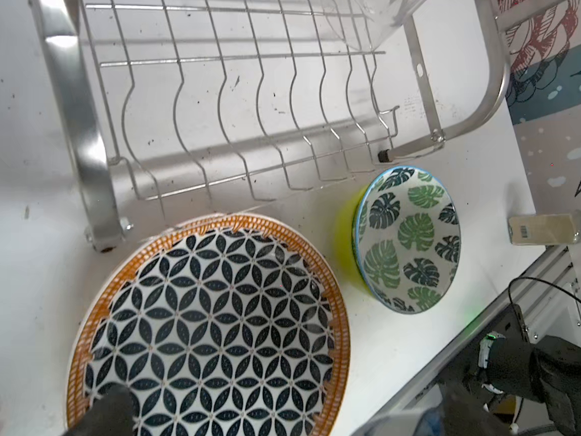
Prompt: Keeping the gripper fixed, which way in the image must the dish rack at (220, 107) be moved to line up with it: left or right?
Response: right

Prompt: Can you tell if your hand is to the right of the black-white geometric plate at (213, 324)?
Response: yes

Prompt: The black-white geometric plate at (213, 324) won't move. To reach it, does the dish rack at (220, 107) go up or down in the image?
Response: down

